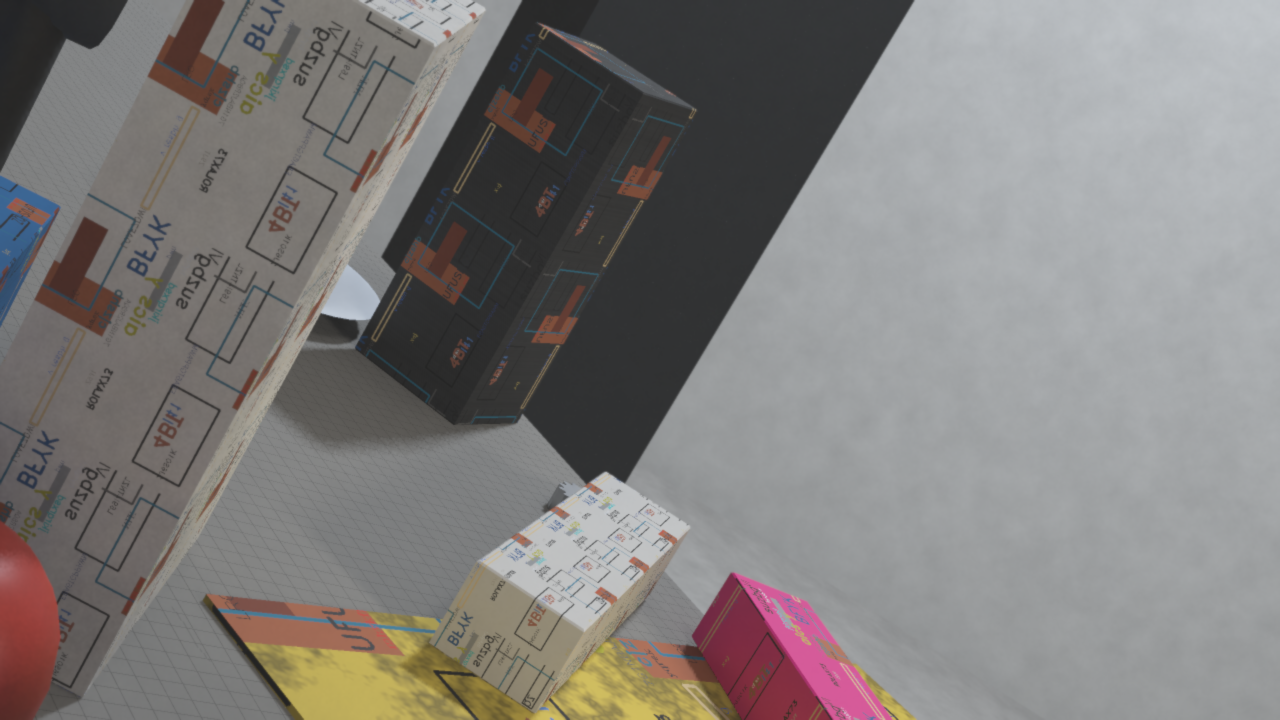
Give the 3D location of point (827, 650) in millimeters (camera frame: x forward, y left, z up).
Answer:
(869, -83, -128)

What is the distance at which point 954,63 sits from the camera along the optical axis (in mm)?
3268

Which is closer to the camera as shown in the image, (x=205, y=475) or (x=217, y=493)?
(x=205, y=475)

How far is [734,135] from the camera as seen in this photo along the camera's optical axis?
87.42 inches

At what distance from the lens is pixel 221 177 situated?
1.805 feet

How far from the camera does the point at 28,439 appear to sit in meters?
0.570

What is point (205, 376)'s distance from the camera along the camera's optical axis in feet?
1.851

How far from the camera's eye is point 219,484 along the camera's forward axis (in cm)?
67.8

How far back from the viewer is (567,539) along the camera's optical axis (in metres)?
0.813

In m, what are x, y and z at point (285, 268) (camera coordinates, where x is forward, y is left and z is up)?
(0.556, 0.100, 0.026)

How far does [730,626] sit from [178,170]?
0.411 metres

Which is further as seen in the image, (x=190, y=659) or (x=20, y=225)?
(x=20, y=225)

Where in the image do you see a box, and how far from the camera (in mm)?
(524,228), 994 mm

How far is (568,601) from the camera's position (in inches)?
29.54

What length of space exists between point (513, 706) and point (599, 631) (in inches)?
2.58

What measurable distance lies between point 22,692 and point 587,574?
0.329 m

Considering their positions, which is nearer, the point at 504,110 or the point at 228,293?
the point at 228,293

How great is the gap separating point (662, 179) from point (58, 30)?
144.1 centimetres
